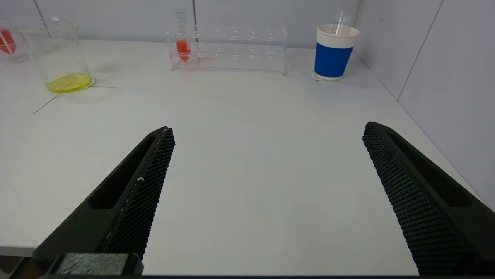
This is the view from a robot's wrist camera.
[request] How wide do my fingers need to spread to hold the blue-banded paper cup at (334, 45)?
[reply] about 63 mm
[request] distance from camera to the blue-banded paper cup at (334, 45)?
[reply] about 455 mm
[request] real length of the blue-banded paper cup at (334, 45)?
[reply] about 102 mm
